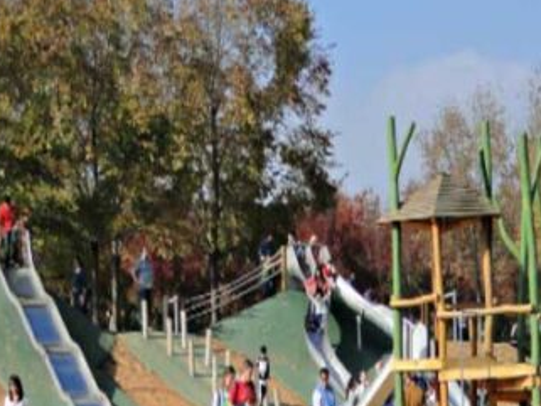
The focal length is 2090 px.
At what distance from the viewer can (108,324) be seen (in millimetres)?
63093

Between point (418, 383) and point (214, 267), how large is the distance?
88.9ft

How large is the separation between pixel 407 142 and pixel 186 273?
137ft

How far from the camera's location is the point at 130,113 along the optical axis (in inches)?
2235

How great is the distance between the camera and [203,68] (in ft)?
195

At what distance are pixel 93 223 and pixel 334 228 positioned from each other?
21759 mm

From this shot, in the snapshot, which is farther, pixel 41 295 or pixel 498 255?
pixel 498 255

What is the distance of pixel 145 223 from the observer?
5732cm

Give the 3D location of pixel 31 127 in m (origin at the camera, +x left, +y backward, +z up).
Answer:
(6.18, -54.27, 1.96)

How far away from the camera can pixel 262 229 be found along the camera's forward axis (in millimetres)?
60234

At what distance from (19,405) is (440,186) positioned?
6.72 meters

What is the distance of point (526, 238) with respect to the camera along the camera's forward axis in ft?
94.2

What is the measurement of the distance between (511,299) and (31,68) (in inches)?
1047

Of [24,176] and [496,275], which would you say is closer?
[24,176]

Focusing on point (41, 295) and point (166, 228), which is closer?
point (41, 295)

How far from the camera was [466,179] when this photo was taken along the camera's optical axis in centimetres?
6988

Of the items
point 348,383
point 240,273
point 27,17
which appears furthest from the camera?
point 240,273

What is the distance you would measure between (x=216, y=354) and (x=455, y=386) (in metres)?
10.6

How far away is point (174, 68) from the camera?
5904 centimetres

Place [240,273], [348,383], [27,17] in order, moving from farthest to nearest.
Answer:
1. [240,273]
2. [27,17]
3. [348,383]

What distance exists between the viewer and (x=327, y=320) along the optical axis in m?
52.0

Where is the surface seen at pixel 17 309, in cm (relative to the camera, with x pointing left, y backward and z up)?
(555, -4609, -234)

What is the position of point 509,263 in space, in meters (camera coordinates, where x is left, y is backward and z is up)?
(-8.15, -70.85, -2.07)
